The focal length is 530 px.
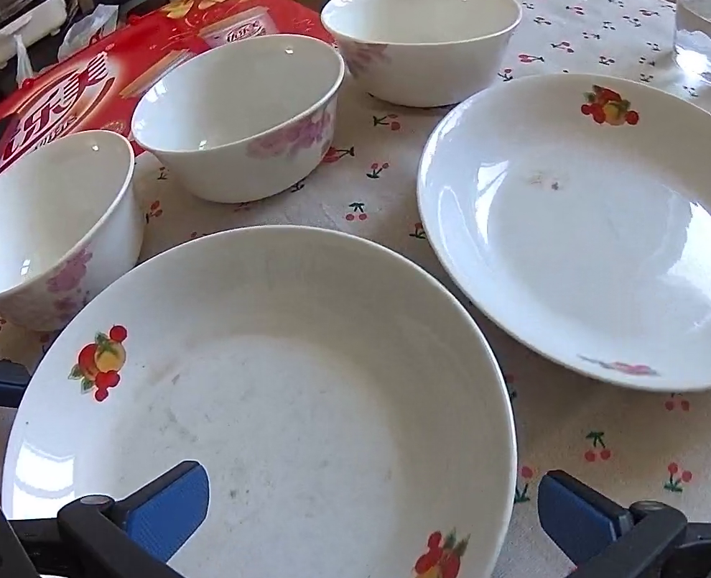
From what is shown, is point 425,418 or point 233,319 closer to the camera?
point 425,418

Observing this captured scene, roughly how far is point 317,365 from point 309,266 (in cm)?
3.8

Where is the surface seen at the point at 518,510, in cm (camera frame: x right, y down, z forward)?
(5.4, 7.3, 16.1)

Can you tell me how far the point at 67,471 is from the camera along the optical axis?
0.581 feet

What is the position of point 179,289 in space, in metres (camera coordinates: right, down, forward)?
(-0.072, -0.001, 0.212)

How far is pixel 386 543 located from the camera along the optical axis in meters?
0.16

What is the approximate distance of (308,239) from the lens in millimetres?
201

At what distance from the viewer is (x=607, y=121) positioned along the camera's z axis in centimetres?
25.1

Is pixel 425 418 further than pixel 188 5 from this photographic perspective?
No

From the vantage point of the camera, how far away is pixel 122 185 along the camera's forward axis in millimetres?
236

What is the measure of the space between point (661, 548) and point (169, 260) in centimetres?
19.7

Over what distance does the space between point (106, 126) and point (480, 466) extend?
1.350 feet

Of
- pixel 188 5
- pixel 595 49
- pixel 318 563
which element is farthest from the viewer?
pixel 188 5

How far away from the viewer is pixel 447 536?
0.14 metres

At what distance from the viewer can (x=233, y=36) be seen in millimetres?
465

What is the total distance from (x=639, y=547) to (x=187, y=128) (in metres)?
0.28

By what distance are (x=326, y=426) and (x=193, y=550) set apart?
0.07 meters

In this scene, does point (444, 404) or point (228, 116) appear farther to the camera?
point (228, 116)

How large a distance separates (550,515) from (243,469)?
4.34 inches

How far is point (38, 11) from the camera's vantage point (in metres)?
0.91

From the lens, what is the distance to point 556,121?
255 mm

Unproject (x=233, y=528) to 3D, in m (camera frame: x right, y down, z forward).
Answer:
(-0.043, 0.082, 0.169)

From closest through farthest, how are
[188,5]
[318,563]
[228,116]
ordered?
[318,563] → [228,116] → [188,5]
